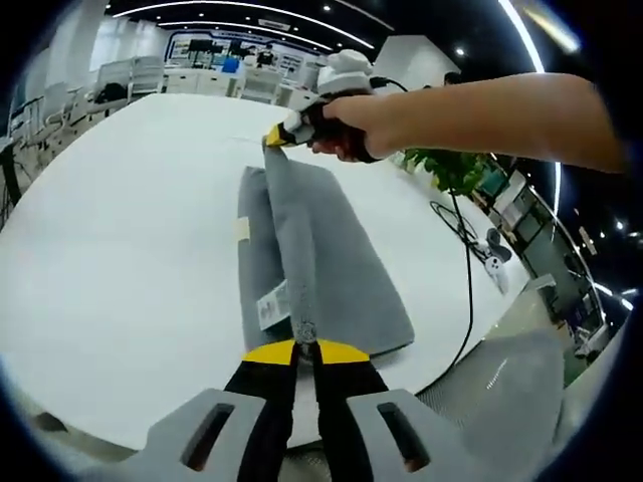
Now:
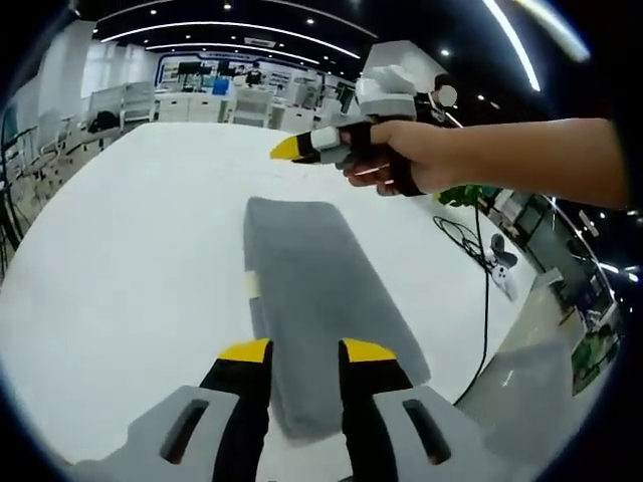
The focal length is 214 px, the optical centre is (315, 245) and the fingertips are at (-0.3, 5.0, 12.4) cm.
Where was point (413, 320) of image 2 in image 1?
[401, 288]
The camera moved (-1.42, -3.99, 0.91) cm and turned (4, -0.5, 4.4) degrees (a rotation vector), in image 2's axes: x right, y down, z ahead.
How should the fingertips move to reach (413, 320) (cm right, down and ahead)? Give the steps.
In image 1: (401, 288)
Lens distortion: too large to triangulate
Depth by eye ≈ 28.7 cm
Right of the camera ≈ 14.9 cm
Down from the camera ≈ 11.5 cm
Offset = (right, down, depth) − fingertips = (14.9, 11.5, 28.7) − (-0.3, 5.0, 12.4) = (15.2, 6.5, 16.3) cm
Would closing now pinch that exact spot? no
